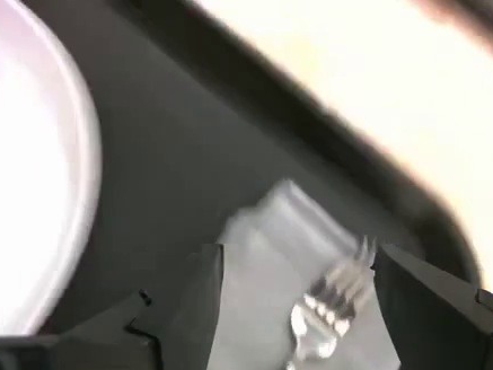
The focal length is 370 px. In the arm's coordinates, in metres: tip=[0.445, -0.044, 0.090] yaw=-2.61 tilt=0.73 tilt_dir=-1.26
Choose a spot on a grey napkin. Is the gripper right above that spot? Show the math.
Grey napkin: pixel (274, 265)
Where the gripper would land: (258, 295)
Error right in the picture ≈ 0.008 m
Error up in the picture ≈ 0.016 m
Picture right, in the arm's axes = (cos(yaw), sin(yaw)) = (cos(-2.61), sin(-2.61)) = (-0.862, -0.507)
Picture up, in the arm's axes = (-sin(yaw), cos(yaw)) = (0.507, -0.862)
Move = error right × picture right + error up × picture up = 0.008 × (-0.862, -0.507) + 0.016 × (0.507, -0.862) = (0.001, -0.018) m
New position = tip + move = (0.445, -0.044) + (0.001, -0.018) = (0.446, -0.062) m
Length of the move = √(0.001² + (-0.018)²) = 0.018 m
Lined up (within 0.02 m)? 0.018 < 0.02, so yes
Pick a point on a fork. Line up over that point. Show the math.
Fork: pixel (310, 319)
Where the gripper would land: (258, 295)
Error right in the picture ≈ 0.028 m
Error up in the picture ≈ -0.012 m
Picture right, in the arm's axes = (cos(yaw), sin(yaw)) = (cos(-2.61), sin(-2.61)) = (-0.862, -0.507)
Picture up, in the arm's axes = (-sin(yaw), cos(yaw)) = (0.507, -0.862)
Move = error right × picture right + error up × picture up = 0.028 × (-0.862, -0.507) + (-0.012) × (0.507, -0.862) = (-0.030, -0.004) m
New position = tip + move = (0.445, -0.044) + (-0.030, -0.004) = (0.415, -0.048) m
Length of the move = √((-0.030)² + (-0.004)²) = 0.030 m
Lined up already (within 0.02 m)? 0.030 ≥ 0.02, so no
